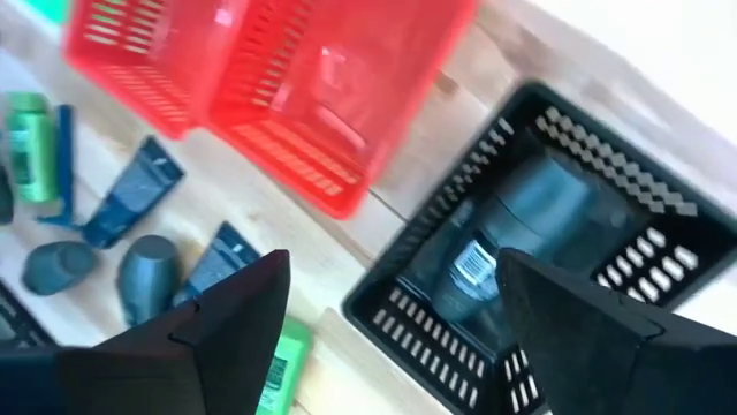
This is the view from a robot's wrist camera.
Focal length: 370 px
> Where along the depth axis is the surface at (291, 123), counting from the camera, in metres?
Estimated at 0.259 metres.
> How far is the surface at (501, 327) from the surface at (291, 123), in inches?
~7.6 inches
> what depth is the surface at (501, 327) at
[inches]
It's 9.4 inches away.
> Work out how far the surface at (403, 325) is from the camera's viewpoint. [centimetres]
Roughly 22.5 centimetres.
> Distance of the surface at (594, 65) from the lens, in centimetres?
Its depth is about 19.8 centimetres.
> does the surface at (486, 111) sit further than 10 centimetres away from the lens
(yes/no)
Yes.
